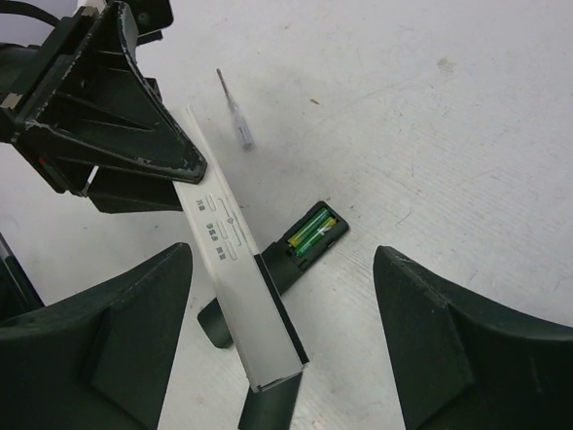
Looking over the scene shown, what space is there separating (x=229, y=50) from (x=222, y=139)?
5.23 inches

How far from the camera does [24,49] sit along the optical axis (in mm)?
218

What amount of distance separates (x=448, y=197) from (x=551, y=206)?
0.07m

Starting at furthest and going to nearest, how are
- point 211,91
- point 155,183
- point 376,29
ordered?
point 211,91
point 376,29
point 155,183

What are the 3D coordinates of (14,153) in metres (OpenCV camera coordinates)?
(-0.385, -0.087, 0.536)

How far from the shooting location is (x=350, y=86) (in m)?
0.38

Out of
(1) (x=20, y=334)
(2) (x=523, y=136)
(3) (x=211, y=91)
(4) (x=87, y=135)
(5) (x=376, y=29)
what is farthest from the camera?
(3) (x=211, y=91)

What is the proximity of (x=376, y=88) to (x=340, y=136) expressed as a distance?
62 millimetres

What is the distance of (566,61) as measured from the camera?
1.045 feet

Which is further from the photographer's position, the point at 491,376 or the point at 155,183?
the point at 155,183

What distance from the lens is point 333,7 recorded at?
0.43m

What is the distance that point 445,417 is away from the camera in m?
0.09

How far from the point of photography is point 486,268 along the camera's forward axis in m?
0.28

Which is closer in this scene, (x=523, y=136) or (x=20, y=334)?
(x=20, y=334)

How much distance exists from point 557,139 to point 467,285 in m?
0.14

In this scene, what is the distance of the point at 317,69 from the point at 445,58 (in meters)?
0.13

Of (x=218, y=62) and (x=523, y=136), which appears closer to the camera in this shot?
(x=523, y=136)

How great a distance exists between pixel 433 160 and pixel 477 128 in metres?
0.05

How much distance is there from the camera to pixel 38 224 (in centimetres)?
46.0

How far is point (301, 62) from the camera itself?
41.9 cm

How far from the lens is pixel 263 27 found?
0.46 meters

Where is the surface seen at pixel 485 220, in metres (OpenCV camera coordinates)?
(0.153, 0.004, 0.292)

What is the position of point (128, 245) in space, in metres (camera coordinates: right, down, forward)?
(-0.164, 0.032, 0.400)
